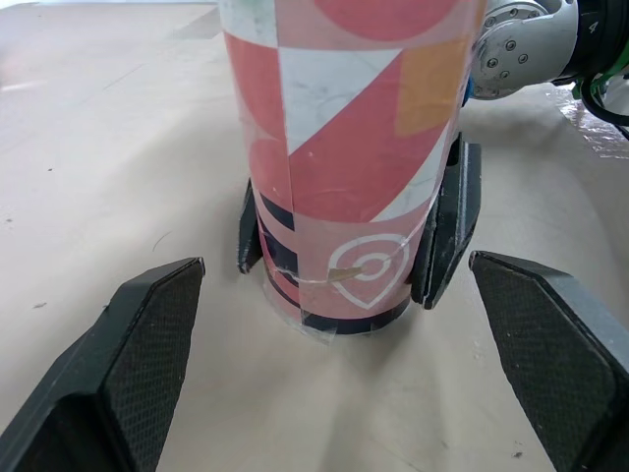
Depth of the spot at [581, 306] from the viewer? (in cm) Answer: Around 6.6 cm
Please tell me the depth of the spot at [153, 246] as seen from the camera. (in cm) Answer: Around 17.1 cm
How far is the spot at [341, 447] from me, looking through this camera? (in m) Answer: Around 0.106 m
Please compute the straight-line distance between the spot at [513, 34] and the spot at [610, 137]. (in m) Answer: Around 0.088 m
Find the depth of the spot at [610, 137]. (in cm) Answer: Around 23.3 cm
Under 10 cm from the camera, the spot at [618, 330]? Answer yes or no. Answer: Yes
